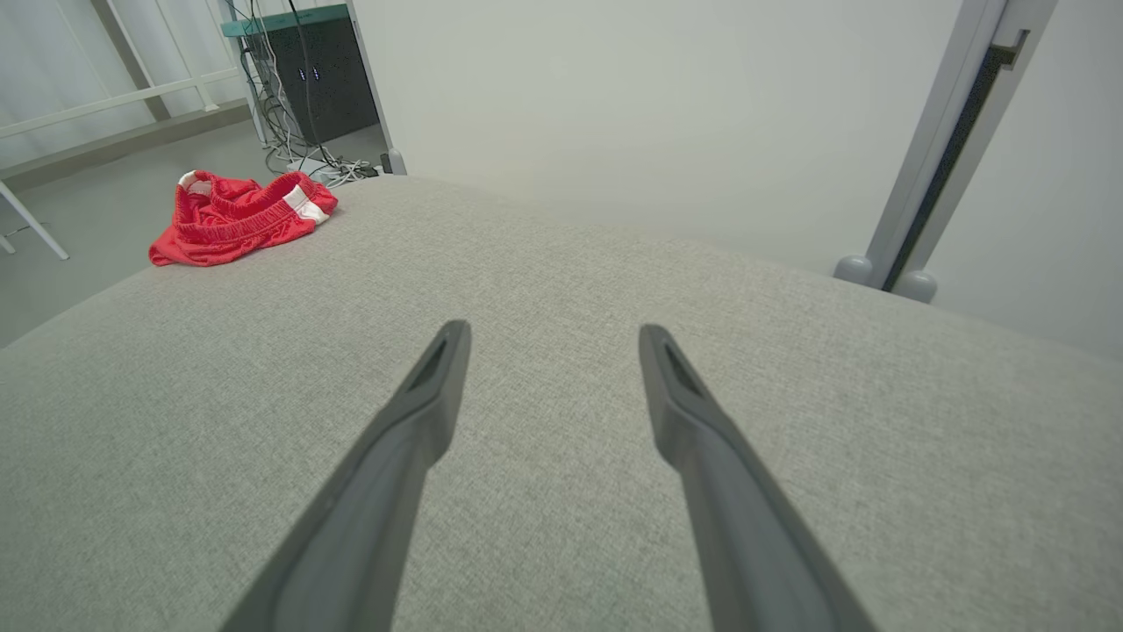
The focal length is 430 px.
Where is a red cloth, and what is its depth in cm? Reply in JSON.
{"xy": [204, 242], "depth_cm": 39.0}
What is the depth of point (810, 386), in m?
0.222
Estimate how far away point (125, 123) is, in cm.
216.4
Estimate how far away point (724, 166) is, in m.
0.580
